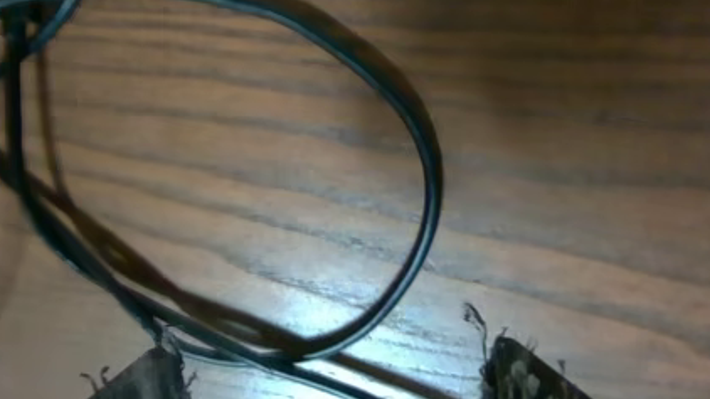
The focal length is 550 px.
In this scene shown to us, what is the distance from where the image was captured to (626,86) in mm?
144

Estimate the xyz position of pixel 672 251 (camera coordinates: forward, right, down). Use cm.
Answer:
(14.9, 8.3, 1.4)

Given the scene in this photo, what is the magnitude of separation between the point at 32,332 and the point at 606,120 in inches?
7.99

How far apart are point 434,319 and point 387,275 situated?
19 mm

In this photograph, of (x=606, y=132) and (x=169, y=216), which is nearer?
(x=606, y=132)

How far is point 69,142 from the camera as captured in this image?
17.7 cm

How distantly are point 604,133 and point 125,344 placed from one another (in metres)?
0.166

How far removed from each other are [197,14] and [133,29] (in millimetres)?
22

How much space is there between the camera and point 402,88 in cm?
15.5

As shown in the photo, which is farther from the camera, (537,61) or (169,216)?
(169,216)

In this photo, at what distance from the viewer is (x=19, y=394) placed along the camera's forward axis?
0.199 meters

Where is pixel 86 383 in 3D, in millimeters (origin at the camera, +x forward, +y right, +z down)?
(192, -98, 67)

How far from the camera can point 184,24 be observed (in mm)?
163

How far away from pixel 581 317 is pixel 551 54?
7.2cm

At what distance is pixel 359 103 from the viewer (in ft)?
0.517

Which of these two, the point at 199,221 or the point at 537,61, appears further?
the point at 199,221

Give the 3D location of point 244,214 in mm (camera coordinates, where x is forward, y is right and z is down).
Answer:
(170, -35, 5)

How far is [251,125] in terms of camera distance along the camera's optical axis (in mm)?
165

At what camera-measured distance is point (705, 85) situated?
5.55 inches

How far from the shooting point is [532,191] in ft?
0.501

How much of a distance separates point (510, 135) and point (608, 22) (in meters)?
0.036
